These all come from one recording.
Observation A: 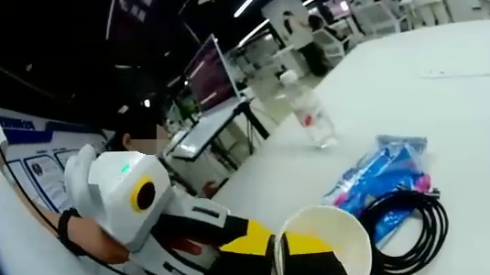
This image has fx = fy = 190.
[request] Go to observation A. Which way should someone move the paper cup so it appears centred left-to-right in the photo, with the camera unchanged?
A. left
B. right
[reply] A
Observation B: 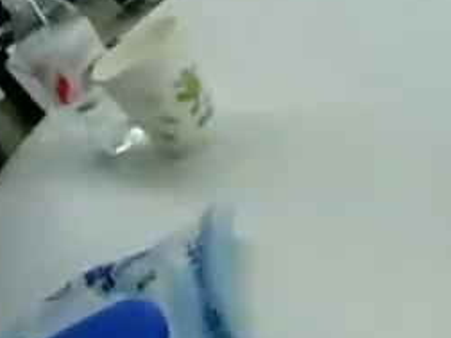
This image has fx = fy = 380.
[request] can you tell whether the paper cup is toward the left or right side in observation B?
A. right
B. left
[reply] B
